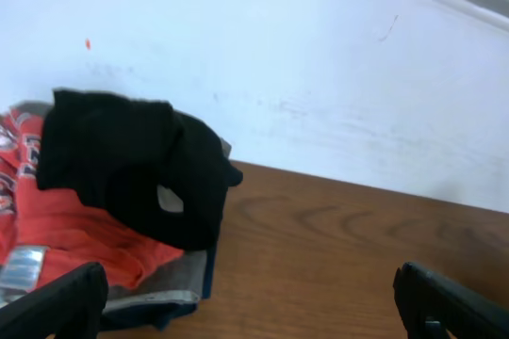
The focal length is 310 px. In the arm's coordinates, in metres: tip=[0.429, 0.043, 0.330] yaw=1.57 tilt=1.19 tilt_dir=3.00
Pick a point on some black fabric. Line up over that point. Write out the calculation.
Black fabric: pixel (123, 146)
Going straight down, the gripper lands: below the picture
Gap right in the picture: about -0.073 m
Gap up in the picture: about 0.147 m
Picture right, in the arm's axes = (cos(yaw), sin(yaw)) = (cos(1.57), sin(1.57)) = (0.001, 1.000)
Picture up, in the arm's axes = (-sin(yaw), cos(yaw)) = (-1.000, 0.001)
Move = gap right * picture right + gap up * picture up = -0.073 * (0.001, 1.000) + 0.147 * (-1.000, 0.001) = (-0.147, -0.073) m
New position = tip + move = (0.429, 0.043) + (-0.147, -0.073) = (0.282, -0.030) m
Length of the move = sqrt((-0.147)^2 + (-0.073)^2) = 0.164 m
Lined up to begin with (within 0.02 m)? 0.164 >= 0.02, so no
